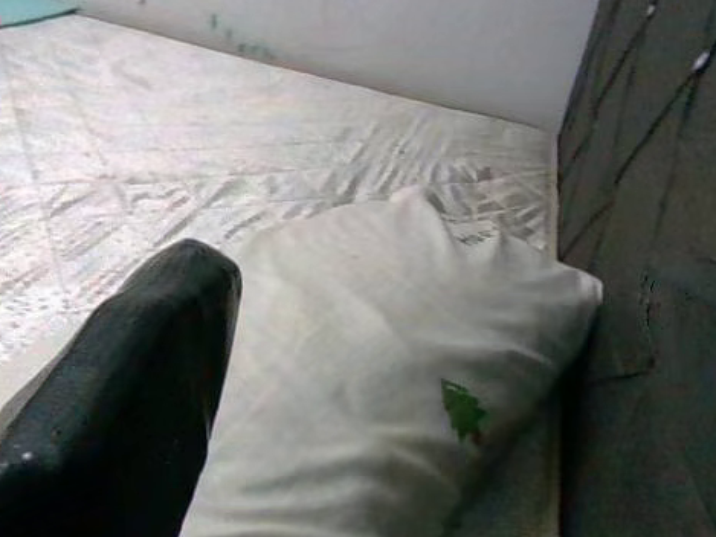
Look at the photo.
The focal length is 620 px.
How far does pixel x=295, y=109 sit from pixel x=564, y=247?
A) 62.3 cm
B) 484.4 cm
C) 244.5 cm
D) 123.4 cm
A
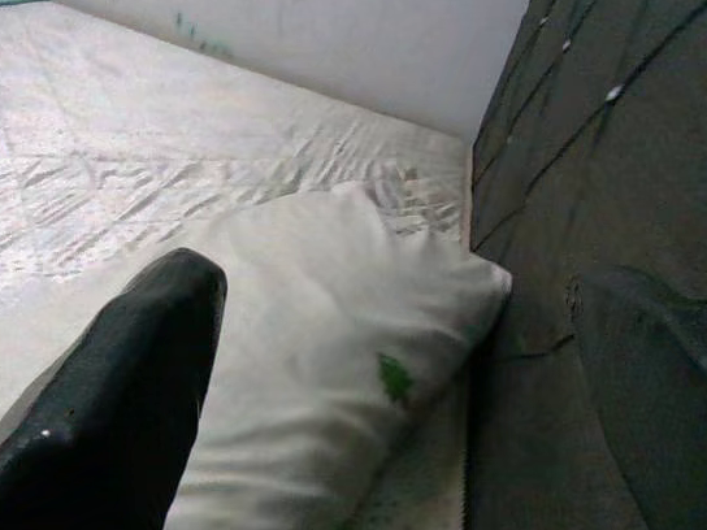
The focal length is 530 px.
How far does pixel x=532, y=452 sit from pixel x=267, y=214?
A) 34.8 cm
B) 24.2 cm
A
